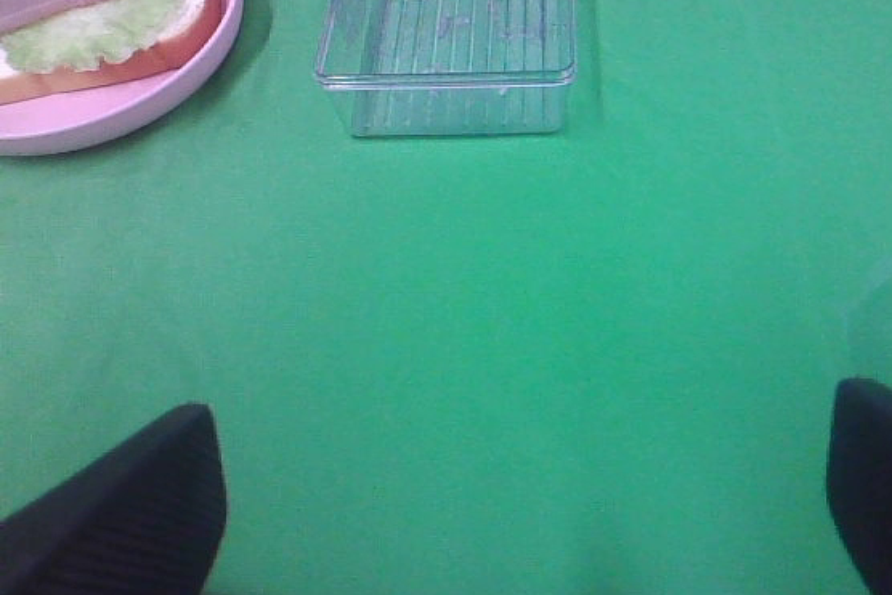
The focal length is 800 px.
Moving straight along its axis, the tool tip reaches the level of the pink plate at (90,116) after 35 cm.
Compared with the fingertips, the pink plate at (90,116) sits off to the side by 23 cm left.
